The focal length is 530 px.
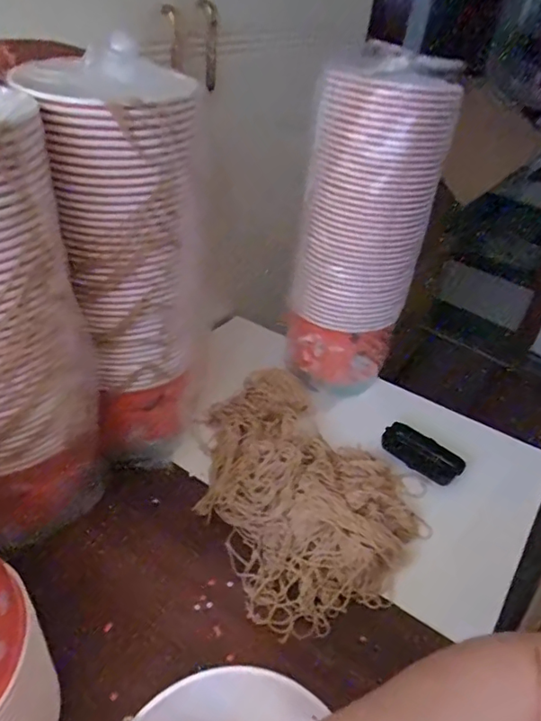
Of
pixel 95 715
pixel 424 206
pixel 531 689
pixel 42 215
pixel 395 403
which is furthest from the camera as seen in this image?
pixel 395 403

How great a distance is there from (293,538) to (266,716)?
226mm

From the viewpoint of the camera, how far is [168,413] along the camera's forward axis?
67.5 cm

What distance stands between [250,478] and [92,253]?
30.8cm

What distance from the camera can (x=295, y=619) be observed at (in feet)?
1.78

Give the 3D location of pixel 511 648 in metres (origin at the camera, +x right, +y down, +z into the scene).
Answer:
(0.165, 0.197, 0.366)

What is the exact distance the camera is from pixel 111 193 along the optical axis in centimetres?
47.4

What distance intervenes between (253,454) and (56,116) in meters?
0.41

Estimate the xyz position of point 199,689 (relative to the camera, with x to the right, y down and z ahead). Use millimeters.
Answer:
(-48, 224, 364)

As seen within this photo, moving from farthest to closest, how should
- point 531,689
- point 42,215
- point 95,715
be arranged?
point 95,715 → point 42,215 → point 531,689

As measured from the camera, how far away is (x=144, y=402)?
0.65 meters

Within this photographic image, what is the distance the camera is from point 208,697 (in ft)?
1.19

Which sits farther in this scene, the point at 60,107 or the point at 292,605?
the point at 292,605

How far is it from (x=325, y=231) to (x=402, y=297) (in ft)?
0.48

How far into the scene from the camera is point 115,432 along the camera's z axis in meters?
0.62

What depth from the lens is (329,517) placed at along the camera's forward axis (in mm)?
586

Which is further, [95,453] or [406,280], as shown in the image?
[406,280]

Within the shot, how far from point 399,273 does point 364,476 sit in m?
0.28

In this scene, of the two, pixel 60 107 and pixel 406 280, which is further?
pixel 406 280

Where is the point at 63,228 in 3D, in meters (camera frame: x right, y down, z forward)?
(-0.188, -0.119, 0.484)

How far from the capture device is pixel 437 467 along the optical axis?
28.89 inches

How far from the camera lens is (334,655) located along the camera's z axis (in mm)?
521

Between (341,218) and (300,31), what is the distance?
218 mm
